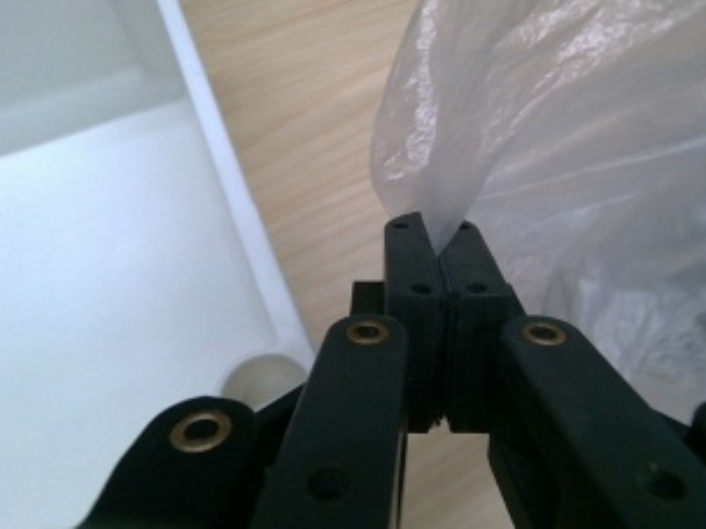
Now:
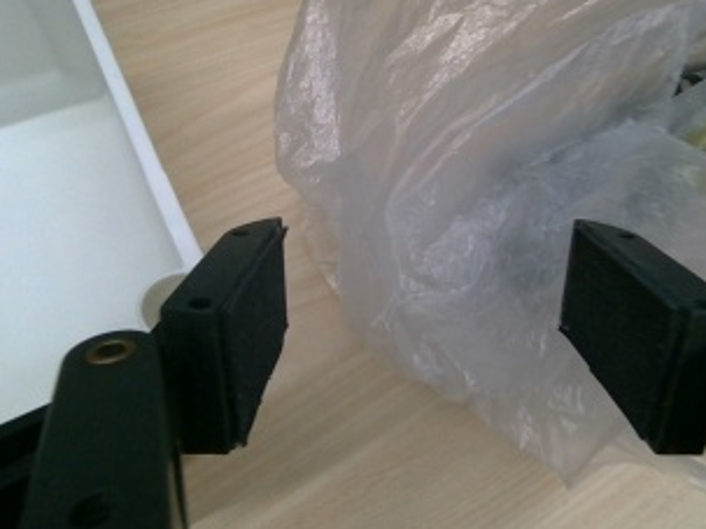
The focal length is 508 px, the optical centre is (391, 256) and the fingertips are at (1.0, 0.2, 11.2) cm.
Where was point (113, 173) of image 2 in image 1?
[190, 186]
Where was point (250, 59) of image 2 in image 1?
[344, 54]
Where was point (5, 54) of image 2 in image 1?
[84, 51]
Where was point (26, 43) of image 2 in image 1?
[106, 38]
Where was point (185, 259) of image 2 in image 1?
[279, 329]
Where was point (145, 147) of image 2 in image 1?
[226, 158]
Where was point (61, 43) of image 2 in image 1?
[141, 35]
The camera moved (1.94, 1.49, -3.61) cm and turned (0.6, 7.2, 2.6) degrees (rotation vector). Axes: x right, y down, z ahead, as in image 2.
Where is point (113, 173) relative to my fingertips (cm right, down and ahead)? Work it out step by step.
Same point in image 1: (190, 186)
Lens distortion: small
With the camera's turn undone = (190, 186) rotated by (-0.6, -7.2, -2.6) degrees = (109, 199)
Shift in y = 199 - 173 = 26 px
Pixels from centre = 199 - 256 = -57 px
Depth = (focal length * move down - pixels from centre * move ahead) / shift = (508 * 1.49 - (-57) * (-3.61)) / 26 = (756.92 - 205.77) / 26 = 551.15 / 26 = 21.2 cm
Right of the camera = (x - centre x) * depth / focal length = (113 - 391) * 21.2 / 508 = -11.6 cm
Down from the camera = (y - centre y) * depth / focal length = (173 - 256) * 21.2 / 508 = -3.5 cm
Offset = (right, down, depth) - fingertips = (-11.6, -3.5, 21.2) - (1.0, 0.2, 11.2) = (-12.6, -3.7, 10.0) cm
Between the fingers? no
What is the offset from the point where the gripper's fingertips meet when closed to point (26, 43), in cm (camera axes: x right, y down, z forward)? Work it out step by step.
Same point in image 1: (106, 38)
Lens distortion: small, but the parallax is too slight for a reliable depth
Depth by eye ~ 22.0 cm
Right of the camera ~ -16.0 cm
Down from the camera ~ -9.4 cm
Offset = (right, down, depth) - fingertips = (-16.0, -9.4, 22.0) - (1.0, 0.2, 11.2) = (-17.0, -9.6, 10.8) cm
Between the fingers? no
